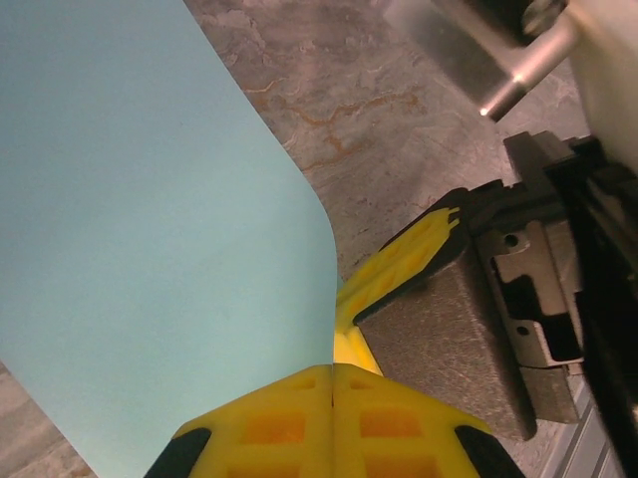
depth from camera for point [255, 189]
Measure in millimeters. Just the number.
140
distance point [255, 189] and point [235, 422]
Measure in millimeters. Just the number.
90
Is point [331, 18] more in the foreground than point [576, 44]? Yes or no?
no
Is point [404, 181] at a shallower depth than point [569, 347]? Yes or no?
no
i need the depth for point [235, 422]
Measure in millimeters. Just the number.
65
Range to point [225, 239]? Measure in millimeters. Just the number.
133
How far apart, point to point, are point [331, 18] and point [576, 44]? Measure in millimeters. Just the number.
116
